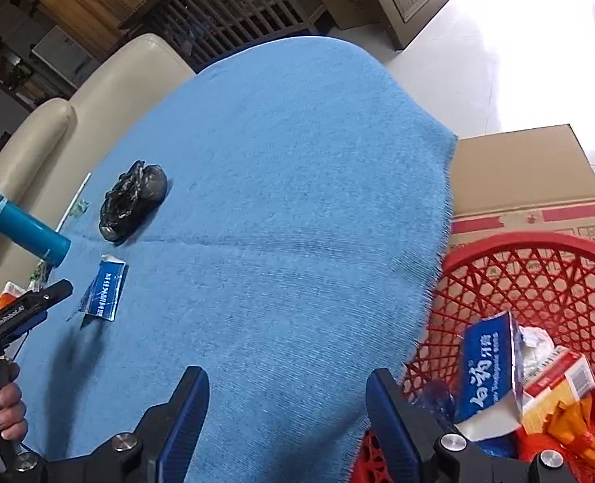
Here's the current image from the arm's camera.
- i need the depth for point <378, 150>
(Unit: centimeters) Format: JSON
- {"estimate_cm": 24.8}
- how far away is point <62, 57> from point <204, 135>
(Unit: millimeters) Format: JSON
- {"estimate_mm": 4126}
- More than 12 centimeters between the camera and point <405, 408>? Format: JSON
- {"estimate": false}
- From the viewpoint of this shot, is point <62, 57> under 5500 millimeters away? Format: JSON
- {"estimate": true}
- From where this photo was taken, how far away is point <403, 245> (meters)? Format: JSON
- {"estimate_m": 0.199}
